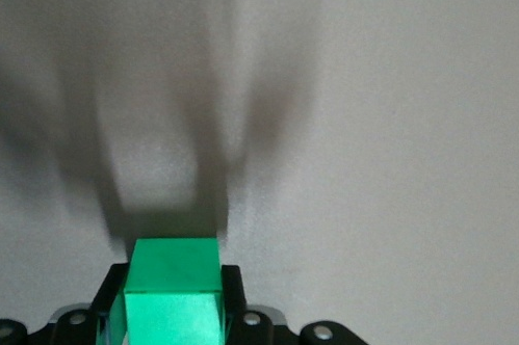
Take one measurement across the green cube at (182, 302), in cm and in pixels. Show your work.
True size ≈ 3.3 cm
Edges: (126, 302), (222, 302)
Size in pixels = 222 − 126 = 96 px
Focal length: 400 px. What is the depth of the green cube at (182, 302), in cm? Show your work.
Distance from the camera = focal length × true size ÷ size in pixels = 400 × 3.3 ÷ 96 = 13.8 cm
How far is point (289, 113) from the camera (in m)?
0.15
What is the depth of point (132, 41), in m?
0.14
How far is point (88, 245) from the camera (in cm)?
17.6
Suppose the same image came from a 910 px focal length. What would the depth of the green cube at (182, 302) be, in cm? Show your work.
Distance from the camera = focal length × true size ÷ size in pixels = 910 × 3.3 ÷ 96 = 31.3 cm
